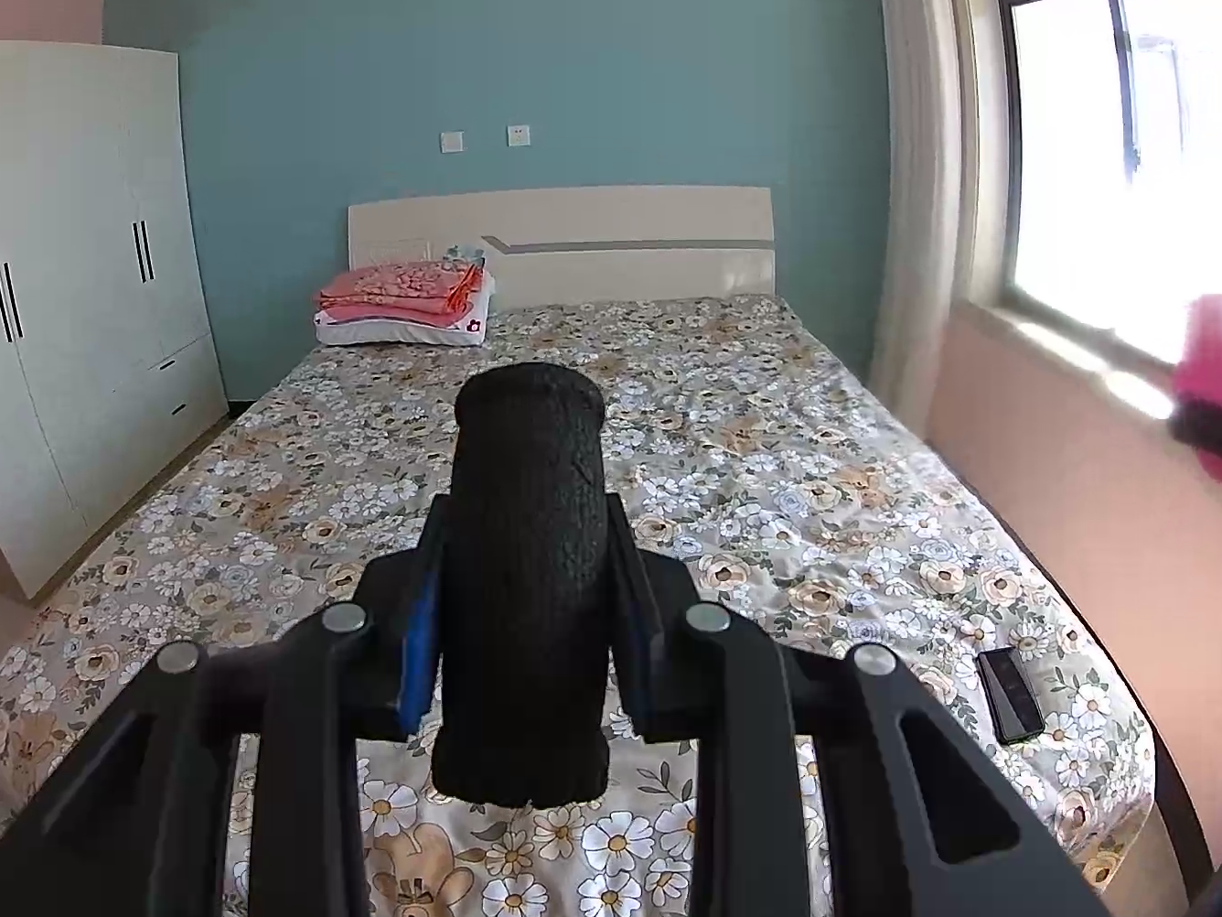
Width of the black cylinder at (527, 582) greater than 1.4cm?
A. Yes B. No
A.

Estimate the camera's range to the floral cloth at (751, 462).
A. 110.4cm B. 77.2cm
A.

